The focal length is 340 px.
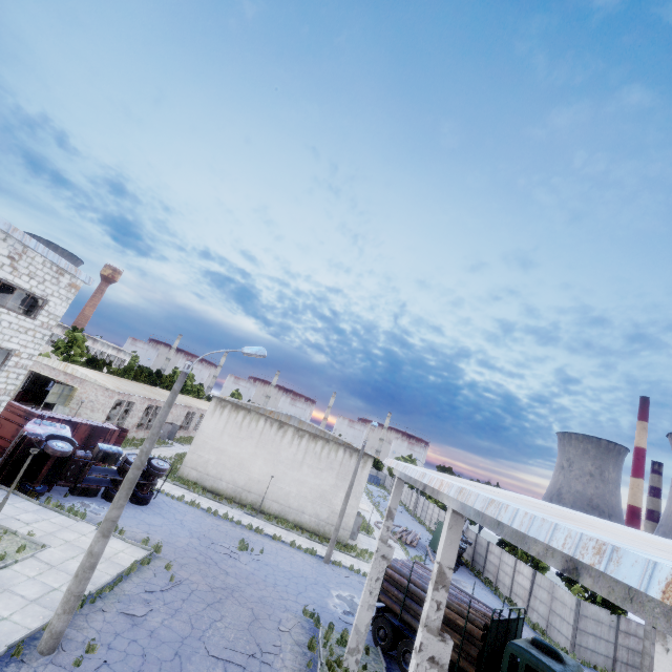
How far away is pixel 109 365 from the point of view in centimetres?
5475

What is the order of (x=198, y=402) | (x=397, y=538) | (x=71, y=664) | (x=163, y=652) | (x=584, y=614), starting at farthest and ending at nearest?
(x=198, y=402), (x=397, y=538), (x=584, y=614), (x=163, y=652), (x=71, y=664)

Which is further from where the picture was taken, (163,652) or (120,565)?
(120,565)

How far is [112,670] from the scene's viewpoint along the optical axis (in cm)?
978

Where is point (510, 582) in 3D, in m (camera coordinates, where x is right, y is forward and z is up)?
(16.91, 32.50, -23.82)

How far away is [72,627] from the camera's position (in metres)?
10.7

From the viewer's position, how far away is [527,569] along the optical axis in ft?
102

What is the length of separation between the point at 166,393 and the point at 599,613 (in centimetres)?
5455

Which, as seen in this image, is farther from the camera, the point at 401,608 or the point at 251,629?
the point at 401,608

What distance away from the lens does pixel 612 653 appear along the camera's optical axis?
23984 mm

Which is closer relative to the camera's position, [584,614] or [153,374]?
[584,614]

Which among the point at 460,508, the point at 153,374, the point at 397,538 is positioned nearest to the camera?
the point at 460,508

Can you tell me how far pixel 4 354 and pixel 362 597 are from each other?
1908 centimetres

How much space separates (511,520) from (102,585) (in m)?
15.7

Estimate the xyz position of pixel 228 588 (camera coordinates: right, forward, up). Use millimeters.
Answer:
(-5195, 16219, -12189)

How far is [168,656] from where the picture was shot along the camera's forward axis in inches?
433

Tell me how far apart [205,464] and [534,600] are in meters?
31.2

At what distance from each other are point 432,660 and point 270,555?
16631 millimetres

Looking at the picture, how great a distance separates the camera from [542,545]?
16.3ft

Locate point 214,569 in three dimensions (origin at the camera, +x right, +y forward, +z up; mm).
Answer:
(-6305, 17469, -12146)

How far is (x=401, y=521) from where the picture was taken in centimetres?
5334

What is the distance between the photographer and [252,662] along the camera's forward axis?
39.8 ft

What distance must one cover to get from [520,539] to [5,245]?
1872cm
